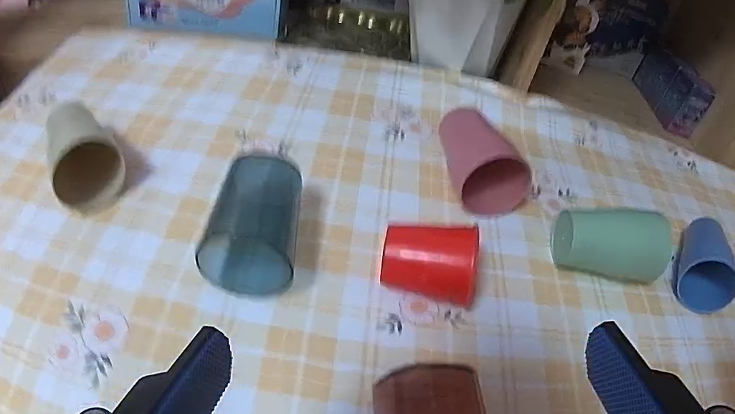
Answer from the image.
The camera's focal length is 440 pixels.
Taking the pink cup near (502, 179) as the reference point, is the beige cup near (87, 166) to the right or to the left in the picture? left
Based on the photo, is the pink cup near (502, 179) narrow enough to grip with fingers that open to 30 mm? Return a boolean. false
